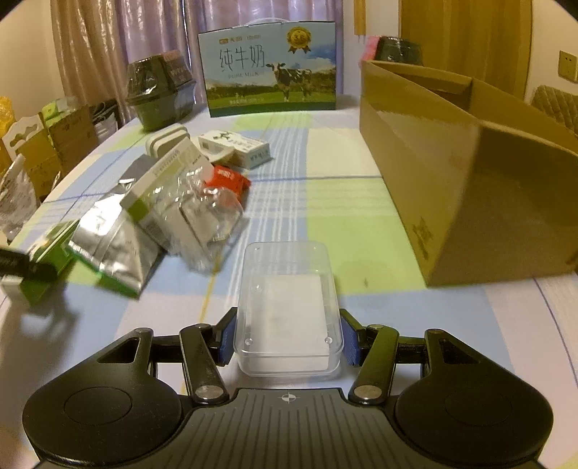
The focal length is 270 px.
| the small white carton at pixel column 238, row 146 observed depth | 13.1 in. |
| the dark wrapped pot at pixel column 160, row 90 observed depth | 17.4 in. |
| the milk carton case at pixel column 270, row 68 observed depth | 17.7 in. |
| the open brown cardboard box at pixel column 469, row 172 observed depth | 4.7 in. |
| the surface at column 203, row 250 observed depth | 8.2 in. |
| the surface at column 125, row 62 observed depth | 42.5 in. |
